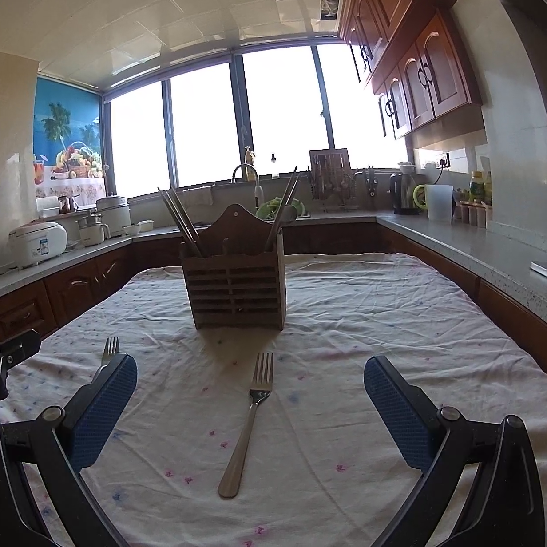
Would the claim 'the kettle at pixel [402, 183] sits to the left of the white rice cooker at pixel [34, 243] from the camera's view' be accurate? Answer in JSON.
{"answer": "no"}
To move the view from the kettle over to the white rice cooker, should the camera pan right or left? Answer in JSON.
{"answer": "left"}
